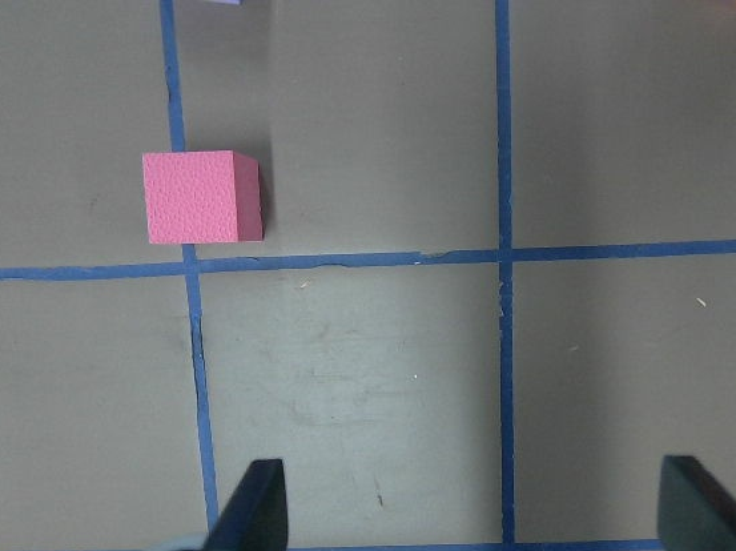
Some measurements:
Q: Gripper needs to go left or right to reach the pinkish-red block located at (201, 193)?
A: left
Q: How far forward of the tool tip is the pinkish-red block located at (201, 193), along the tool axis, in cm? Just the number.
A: 26.6
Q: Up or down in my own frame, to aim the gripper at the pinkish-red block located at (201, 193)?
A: up
